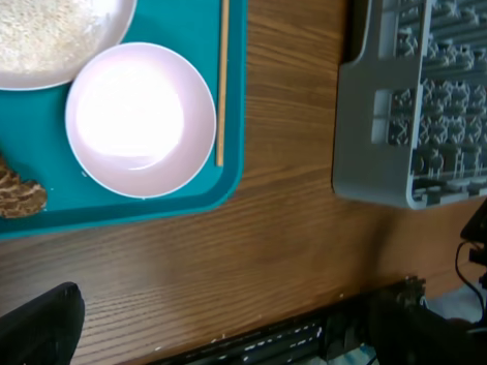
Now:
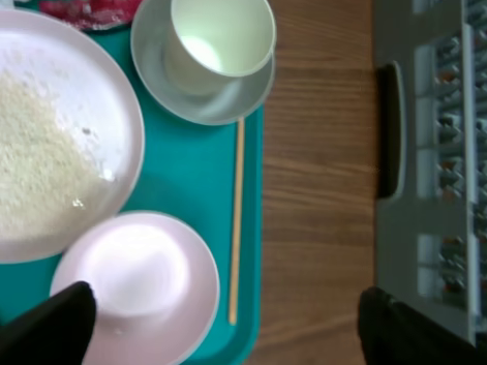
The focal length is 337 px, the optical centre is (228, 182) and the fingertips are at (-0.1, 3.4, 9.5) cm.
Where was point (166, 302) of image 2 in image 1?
[167, 139]
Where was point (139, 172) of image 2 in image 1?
[134, 6]
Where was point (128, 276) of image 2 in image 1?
[132, 112]
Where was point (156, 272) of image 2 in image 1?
[157, 108]
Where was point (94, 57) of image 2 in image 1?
out of view
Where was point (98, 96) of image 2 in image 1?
out of view
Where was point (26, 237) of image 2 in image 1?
[21, 70]
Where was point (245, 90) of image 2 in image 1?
out of view
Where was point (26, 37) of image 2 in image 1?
out of view
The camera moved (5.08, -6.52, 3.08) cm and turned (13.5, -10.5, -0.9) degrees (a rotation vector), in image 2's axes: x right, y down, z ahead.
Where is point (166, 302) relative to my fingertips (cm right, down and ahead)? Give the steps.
In image 1: (167, 139)
Lens distortion: small
Without the rotation = (167, 139) rotated by (-13.5, 10.5, 0.9) degrees = (230, 219)
Disparity in y = 219 - 302 = -83 px
Pixels from centre = 219 - 182 = 37 px
Depth = (focal length · move down - pixels from centre · move ahead) / disparity = (337 · (-6.52) - 37 · 3.08) / (-83) = (-2197.24 - 113.96) / (-83) = -2311.2 / (-83) = 27.8 cm
Right of the camera = (x - centre x) · depth / focal length = (166 - 228) · 27.8 / 337 = -5.1 cm
Down from the camera = (y - centre y) · depth / focal length = (302 - 182) · 27.8 / 337 = 9.9 cm
Offset = (right, down, depth) - fingertips = (-5.1, 9.9, 27.8) - (-0.1, 3.4, 9.5) = (-5.0, 6.5, 18.3) cm
Would closing now pinch that exact spot? no
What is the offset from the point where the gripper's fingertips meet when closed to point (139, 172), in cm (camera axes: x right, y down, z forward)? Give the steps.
In image 1: (134, 6)
Lens distortion: small
Without the rotation = (134, 6) rotated by (-13.5, 10.5, 0.9) degrees = (205, 101)
Disparity in y = 101 - 172 = -71 px
Pixels from centre = 101 - 182 = -81 px
Depth = (focal length · move down - pixels from centre · move ahead) / disparity = (337 · (-6.52) - (-81) · 3.08) / (-71) = (-2197.24 - (-249.48)) / (-71) = -1947.76 / (-71) = 27.4 cm
Right of the camera = (x - centre x) · depth / focal length = (139 - 228) · 27.4 / 337 = -7.2 cm
Down from the camera = (y - centre y) · depth / focal length = (172 - 182) · 27.4 / 337 = -0.8 cm
Offset = (right, down, depth) - fingertips = (-7.2, -0.8, 27.4) - (-0.1, 3.4, 9.5) = (-7.1, -4.2, 17.9) cm
Would closing now pinch that exact spot? no
